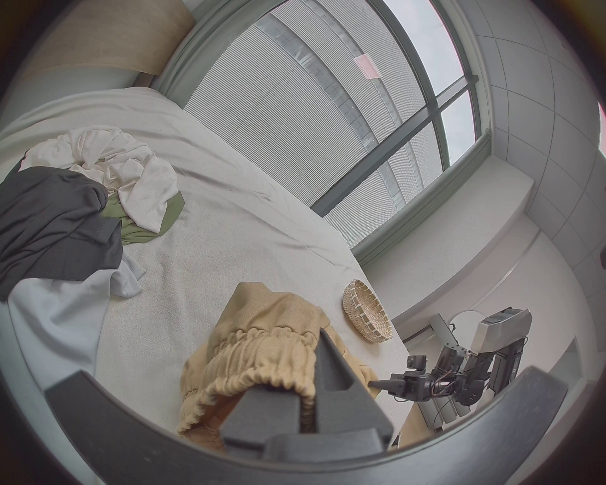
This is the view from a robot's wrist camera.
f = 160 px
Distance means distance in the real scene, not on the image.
Between the spot at pixel (410, 260) and the spot at pixel (182, 126), the distance is 231 cm.
Seen from the camera, the spot at pixel (184, 345) lies at a depth of 16 cm.
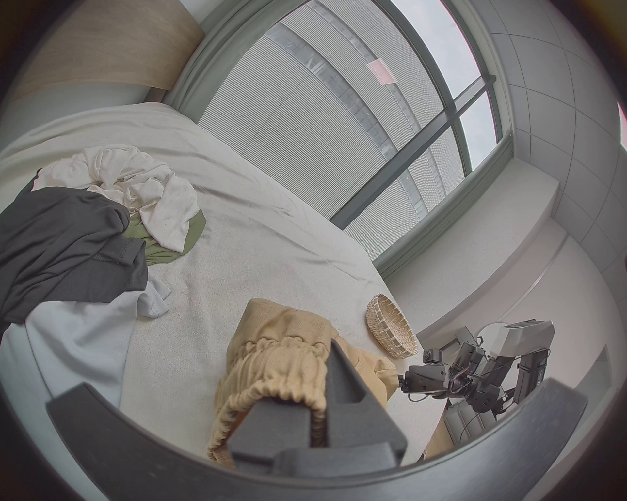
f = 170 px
Between the spot at pixel (324, 203) and the spot at pixel (212, 342), the distance is 137 cm.
Seen from the camera, the spot at pixel (326, 122) lies at a depth of 102 cm.
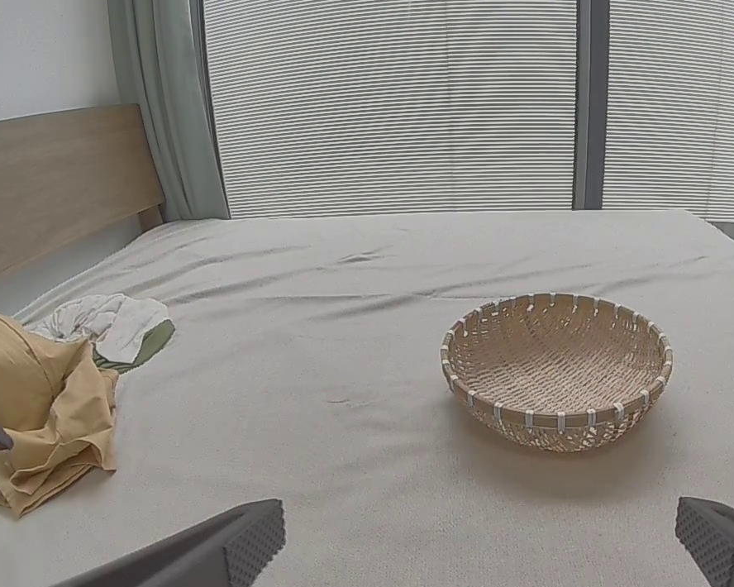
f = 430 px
Between the spot at pixel (379, 32) and the spot at pixel (282, 193), the distance is 68 cm.
Seen from the camera, the spot at pixel (626, 173) lies at a depth of 123 cm.
